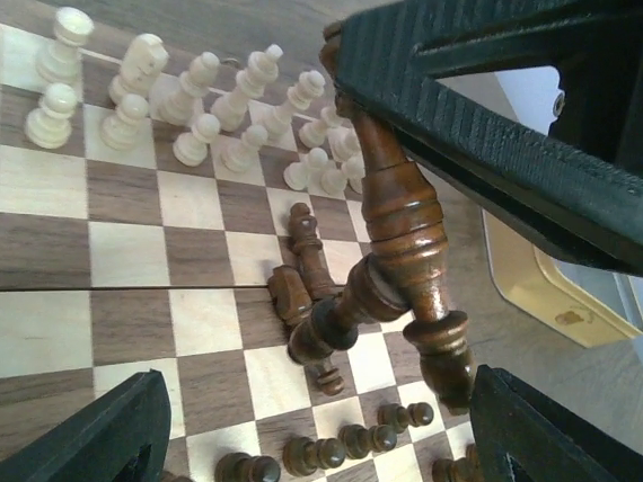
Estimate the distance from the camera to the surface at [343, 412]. 21.5 cm
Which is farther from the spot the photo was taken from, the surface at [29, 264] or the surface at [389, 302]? the surface at [29, 264]
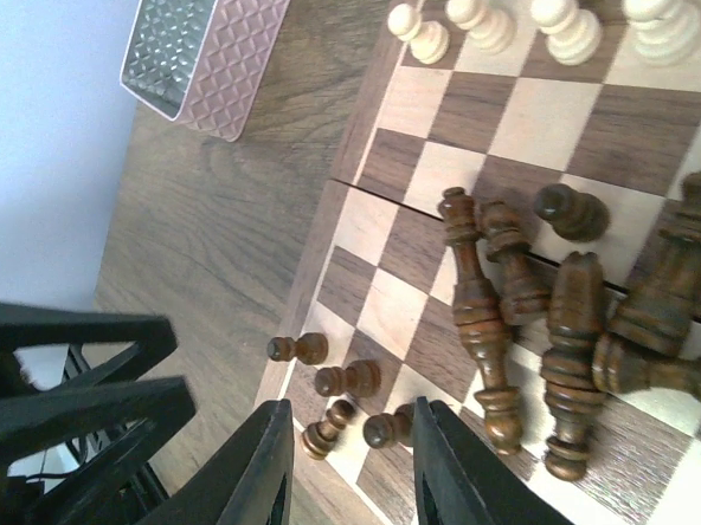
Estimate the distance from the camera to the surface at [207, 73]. 31.9 cm
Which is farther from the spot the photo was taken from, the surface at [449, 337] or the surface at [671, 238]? the surface at [449, 337]
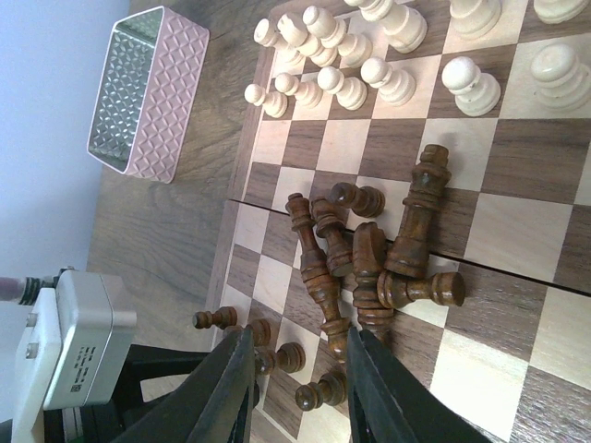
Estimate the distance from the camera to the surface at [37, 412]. 12.9 cm
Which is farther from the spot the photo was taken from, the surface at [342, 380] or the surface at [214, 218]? the surface at [214, 218]
